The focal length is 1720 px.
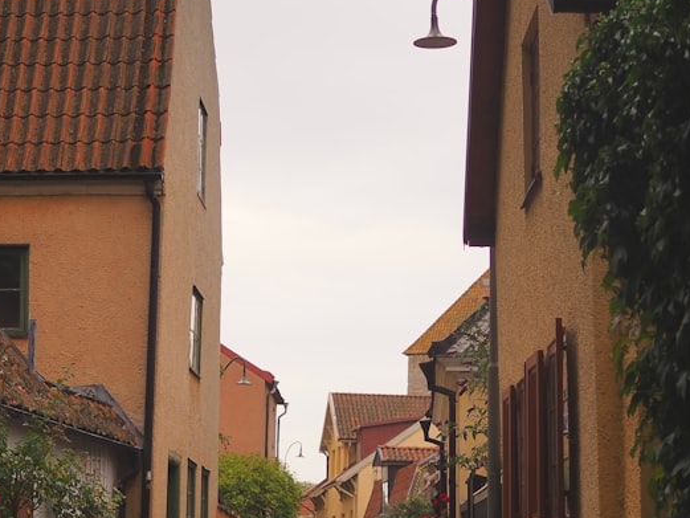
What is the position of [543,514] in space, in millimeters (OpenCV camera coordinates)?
(1424, 1834, 12394)

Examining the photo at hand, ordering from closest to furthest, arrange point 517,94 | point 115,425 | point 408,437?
point 517,94 → point 115,425 → point 408,437

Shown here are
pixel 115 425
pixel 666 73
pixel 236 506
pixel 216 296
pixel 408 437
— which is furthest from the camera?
pixel 408 437

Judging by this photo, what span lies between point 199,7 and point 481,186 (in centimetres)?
1021

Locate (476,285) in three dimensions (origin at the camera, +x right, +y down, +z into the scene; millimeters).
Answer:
(3110, 629, 40972)

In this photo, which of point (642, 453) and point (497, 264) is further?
point (497, 264)

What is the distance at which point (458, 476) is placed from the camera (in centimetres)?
2634

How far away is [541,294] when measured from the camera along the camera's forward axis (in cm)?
1295

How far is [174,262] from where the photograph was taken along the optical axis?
2336 cm

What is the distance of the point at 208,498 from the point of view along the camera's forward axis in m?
28.6

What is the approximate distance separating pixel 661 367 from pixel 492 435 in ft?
31.0

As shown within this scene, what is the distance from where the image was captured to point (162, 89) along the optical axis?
22969 mm

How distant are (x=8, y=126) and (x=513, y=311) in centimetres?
1028

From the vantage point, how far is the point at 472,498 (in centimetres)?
2096

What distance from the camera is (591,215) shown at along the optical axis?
299 inches

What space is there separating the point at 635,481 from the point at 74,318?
13700 millimetres

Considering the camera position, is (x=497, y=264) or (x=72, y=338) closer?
(x=497, y=264)

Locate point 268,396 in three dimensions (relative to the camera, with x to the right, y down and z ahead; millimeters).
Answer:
(-2266, 4063, 50688)

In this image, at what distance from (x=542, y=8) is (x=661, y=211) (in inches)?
239

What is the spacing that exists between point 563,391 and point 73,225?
40.7 feet

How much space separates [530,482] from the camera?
1328 centimetres

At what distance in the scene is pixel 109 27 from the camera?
23.8m

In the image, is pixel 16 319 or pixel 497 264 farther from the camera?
pixel 16 319
